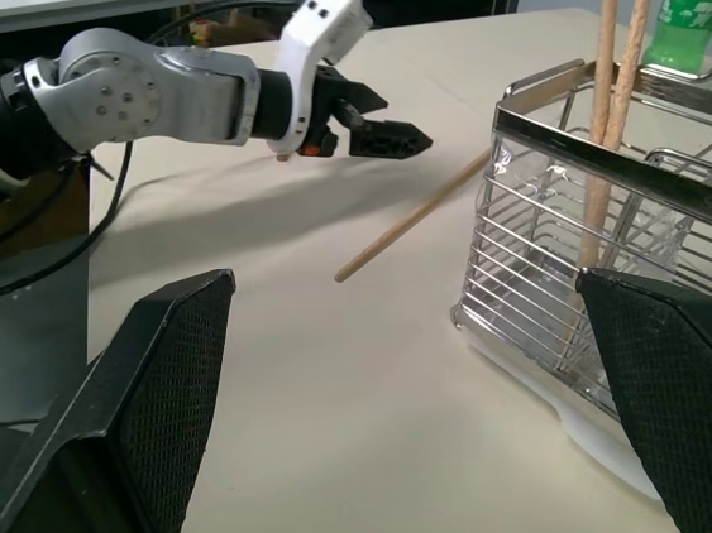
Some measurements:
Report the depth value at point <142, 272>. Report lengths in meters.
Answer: About 0.332 meters from the camera.
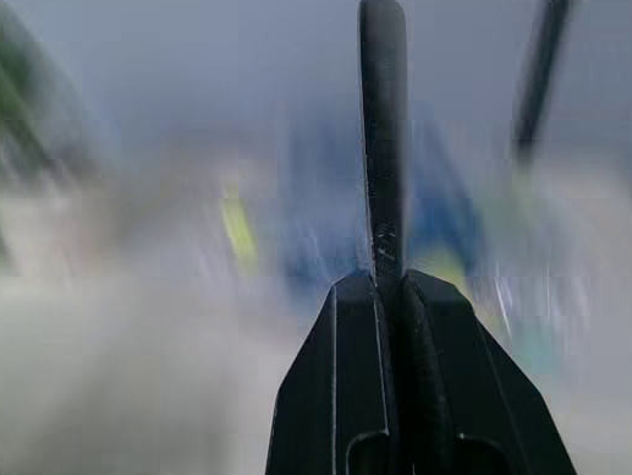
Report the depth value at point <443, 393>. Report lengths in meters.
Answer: About 0.060 meters from the camera.
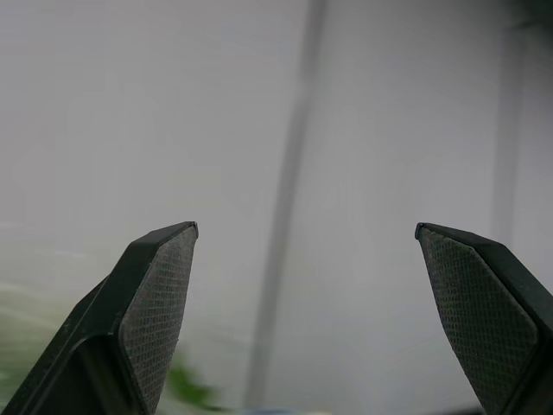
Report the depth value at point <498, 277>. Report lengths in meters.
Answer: About 0.069 meters from the camera.
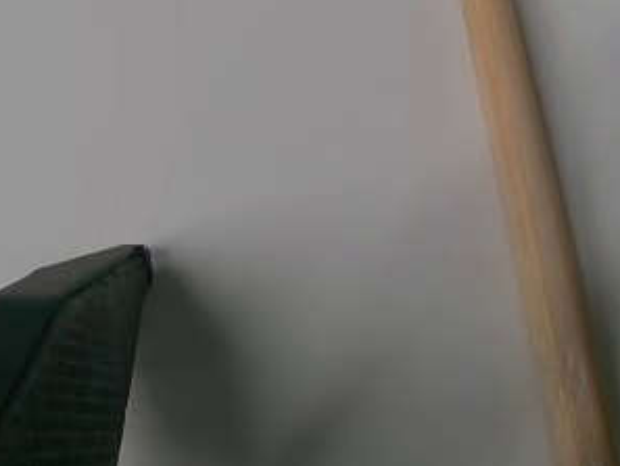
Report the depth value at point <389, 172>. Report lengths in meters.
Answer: About 0.106 meters from the camera.
